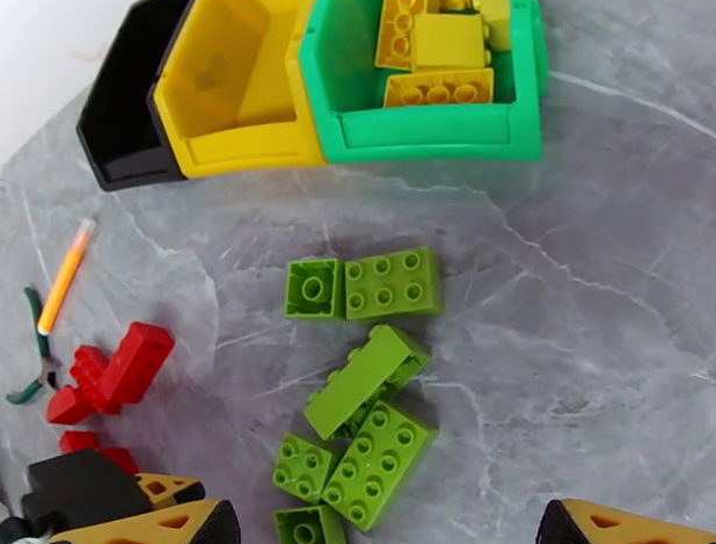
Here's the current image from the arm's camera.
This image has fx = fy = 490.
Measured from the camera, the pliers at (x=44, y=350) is 0.423 m away.
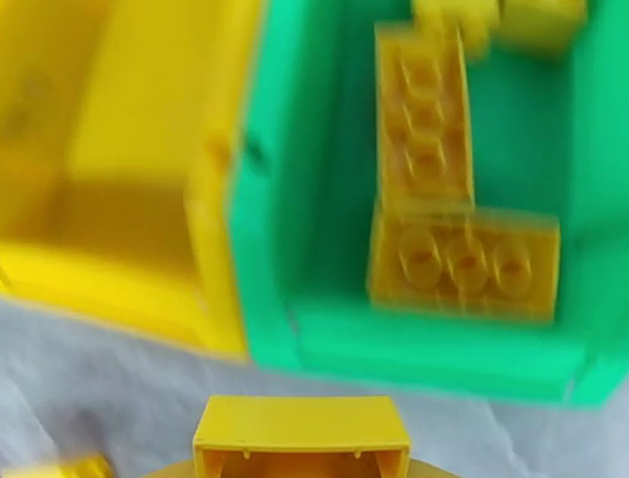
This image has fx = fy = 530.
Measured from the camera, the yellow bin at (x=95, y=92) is 0.225 m away.
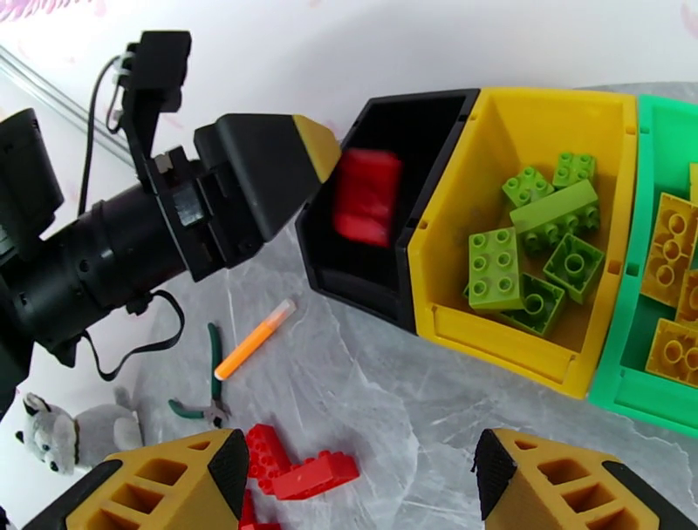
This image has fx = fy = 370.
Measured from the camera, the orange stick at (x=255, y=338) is 0.375 m away.
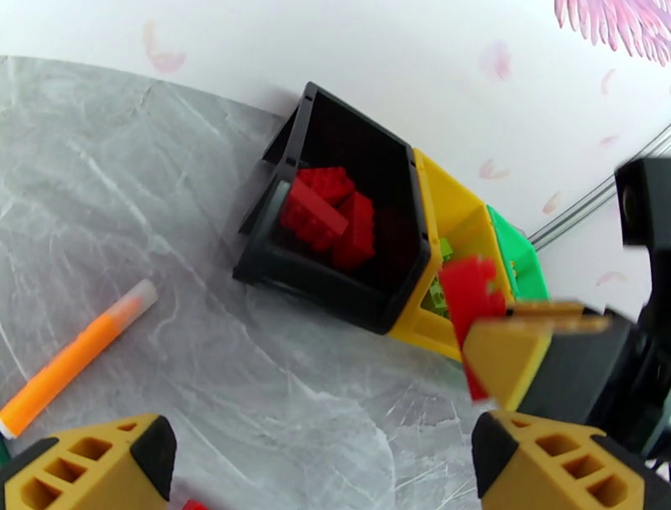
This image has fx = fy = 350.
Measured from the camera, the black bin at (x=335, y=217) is 0.274 m away.
